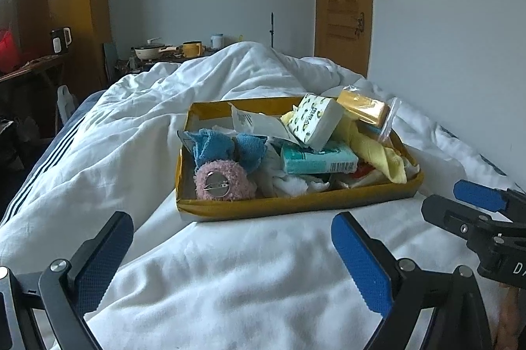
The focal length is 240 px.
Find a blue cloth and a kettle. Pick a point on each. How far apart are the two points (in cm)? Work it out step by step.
Blue cloth: at (211, 146), depth ≈ 22.5 cm
Kettle: at (61, 36), depth ≈ 144.6 cm
Gap in the image plane ≈ 162.0 cm
Depth gap = 144.6 − 22.5 = 122.1 cm
Total distance = √(gap in the image plane² + depth gap²) = √(162.0² + 122.1²) = 202.9 cm
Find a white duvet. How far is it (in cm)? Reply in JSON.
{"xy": [246, 303], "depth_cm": 13.6}
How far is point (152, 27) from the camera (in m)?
2.24
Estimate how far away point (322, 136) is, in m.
0.23
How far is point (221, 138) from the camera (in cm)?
22.9
